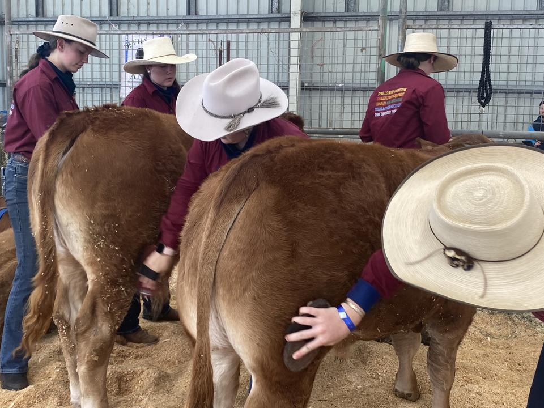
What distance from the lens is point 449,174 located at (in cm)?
153

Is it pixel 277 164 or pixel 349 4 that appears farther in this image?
pixel 349 4

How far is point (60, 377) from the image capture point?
3641 millimetres

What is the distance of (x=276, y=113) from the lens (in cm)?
246

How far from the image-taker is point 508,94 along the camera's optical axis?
1072 centimetres

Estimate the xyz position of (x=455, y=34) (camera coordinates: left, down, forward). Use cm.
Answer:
(-353, -326, 1027)

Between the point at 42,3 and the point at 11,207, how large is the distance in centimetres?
1148

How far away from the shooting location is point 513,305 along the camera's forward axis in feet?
4.80

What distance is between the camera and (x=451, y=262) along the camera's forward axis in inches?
59.9

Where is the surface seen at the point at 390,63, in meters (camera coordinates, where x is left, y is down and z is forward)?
(-1.09, -1.29, 4.88)

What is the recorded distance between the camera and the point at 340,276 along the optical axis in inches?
79.3

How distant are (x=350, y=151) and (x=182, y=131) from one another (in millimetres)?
1505

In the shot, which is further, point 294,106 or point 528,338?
point 294,106

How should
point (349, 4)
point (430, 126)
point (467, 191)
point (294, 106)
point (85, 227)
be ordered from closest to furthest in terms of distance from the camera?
1. point (467, 191)
2. point (85, 227)
3. point (430, 126)
4. point (294, 106)
5. point (349, 4)

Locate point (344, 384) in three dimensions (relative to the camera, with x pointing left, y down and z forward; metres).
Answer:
(-0.50, 1.24, 3.66)

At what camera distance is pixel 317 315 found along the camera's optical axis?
6.00ft

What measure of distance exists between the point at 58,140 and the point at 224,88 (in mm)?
1186

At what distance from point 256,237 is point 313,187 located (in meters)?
0.31

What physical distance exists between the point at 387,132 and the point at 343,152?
6.85 feet

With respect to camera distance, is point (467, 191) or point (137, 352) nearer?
point (467, 191)

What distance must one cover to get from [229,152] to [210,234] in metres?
0.76

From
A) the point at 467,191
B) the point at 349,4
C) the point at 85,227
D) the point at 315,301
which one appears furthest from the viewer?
the point at 349,4

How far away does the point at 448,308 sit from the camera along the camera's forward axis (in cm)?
273
